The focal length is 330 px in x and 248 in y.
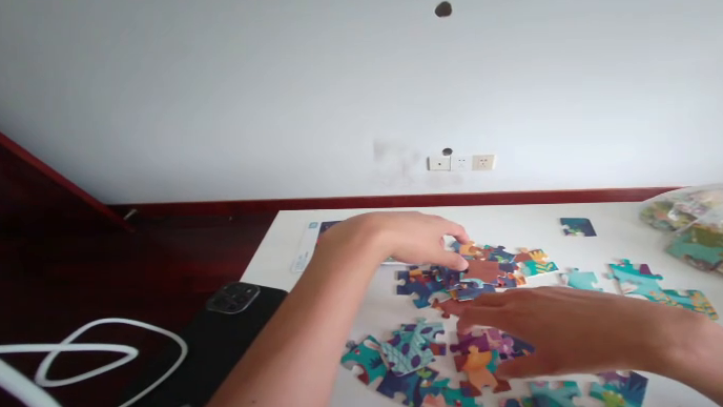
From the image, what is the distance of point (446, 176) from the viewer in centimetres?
136.6

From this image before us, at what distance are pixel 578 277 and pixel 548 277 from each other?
3.7 centimetres

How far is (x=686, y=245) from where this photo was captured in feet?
1.089

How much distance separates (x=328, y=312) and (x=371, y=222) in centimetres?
9.0

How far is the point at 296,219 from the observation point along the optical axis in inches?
21.56

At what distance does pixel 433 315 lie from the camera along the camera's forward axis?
1.125 ft

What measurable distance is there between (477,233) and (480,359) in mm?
218

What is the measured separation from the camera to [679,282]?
1.001 feet

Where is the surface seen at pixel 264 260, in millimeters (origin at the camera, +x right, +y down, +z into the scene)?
(-132, 108, 486)

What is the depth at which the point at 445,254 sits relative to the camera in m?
0.292

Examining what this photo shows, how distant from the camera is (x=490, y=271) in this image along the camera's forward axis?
0.368 meters

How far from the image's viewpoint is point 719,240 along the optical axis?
30.3 centimetres

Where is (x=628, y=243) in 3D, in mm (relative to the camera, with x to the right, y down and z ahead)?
(357, 68, 371)

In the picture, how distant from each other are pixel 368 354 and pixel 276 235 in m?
0.282

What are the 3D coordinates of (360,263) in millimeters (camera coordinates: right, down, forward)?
(0, 58, 238)

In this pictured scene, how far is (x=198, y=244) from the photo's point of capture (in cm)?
169.3
